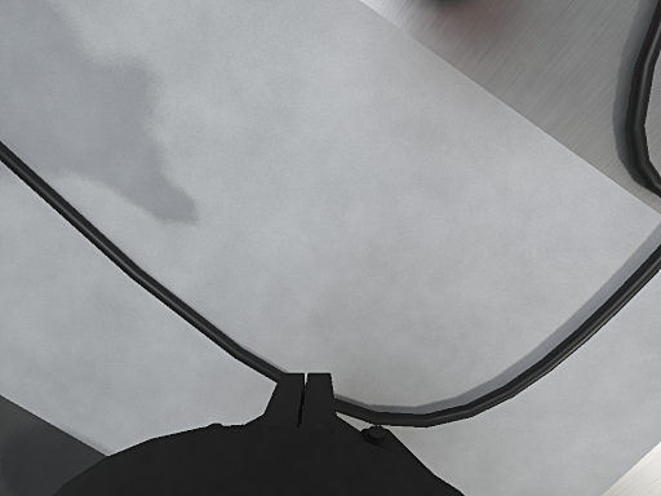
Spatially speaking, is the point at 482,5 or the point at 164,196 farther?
the point at 164,196

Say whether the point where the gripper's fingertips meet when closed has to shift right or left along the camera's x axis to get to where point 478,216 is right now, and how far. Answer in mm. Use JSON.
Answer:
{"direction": "right", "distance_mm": 78}

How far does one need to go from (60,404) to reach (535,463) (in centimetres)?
27.4

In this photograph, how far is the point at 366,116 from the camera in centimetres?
17.0

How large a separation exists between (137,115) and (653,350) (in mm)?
278

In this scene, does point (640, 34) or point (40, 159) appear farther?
point (40, 159)

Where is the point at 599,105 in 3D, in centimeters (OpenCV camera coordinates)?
(11.7, -6.2, 16.3)

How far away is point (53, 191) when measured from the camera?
0.18 m

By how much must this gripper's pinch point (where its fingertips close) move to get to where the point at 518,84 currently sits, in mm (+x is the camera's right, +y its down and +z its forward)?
(90, -118, 36)

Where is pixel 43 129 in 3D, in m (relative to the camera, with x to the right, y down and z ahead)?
(-0.140, -0.058, 0.182)

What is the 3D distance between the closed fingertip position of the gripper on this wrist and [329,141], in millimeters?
108

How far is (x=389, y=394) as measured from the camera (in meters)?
0.20

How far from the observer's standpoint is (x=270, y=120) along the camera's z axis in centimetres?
17.3

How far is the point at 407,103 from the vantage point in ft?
0.55

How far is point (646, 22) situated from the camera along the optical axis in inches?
6.07

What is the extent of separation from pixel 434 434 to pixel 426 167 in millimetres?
146

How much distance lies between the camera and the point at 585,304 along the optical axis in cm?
18.4

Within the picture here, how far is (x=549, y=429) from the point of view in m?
0.20

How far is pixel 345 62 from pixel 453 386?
17.0 centimetres

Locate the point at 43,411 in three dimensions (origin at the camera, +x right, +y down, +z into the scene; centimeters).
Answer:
(-17.1, 9.7, 22.2)

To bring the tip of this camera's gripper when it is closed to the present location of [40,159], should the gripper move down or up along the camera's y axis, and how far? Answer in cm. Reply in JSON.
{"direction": "up", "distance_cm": 9.1}

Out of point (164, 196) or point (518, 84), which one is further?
point (164, 196)

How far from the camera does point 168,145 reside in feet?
0.59

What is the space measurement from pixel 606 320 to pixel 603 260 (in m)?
0.03

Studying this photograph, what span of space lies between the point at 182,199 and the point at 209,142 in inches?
1.24
